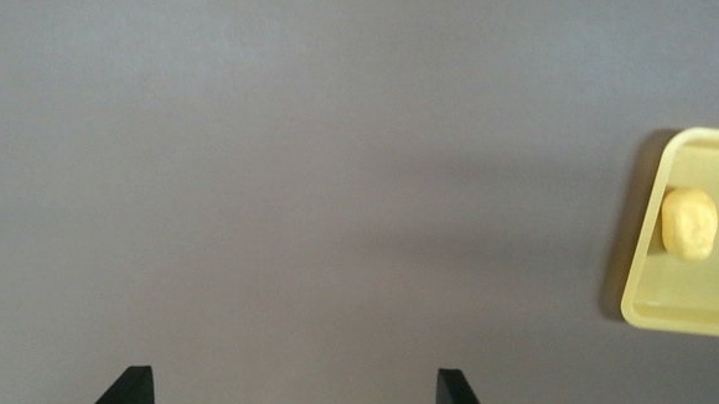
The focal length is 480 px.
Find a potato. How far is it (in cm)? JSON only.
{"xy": [688, 222], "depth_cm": 56.7}
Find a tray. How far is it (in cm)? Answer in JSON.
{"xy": [657, 306], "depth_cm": 63.4}
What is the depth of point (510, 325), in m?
0.645
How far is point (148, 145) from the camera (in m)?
0.601
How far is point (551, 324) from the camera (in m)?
0.643
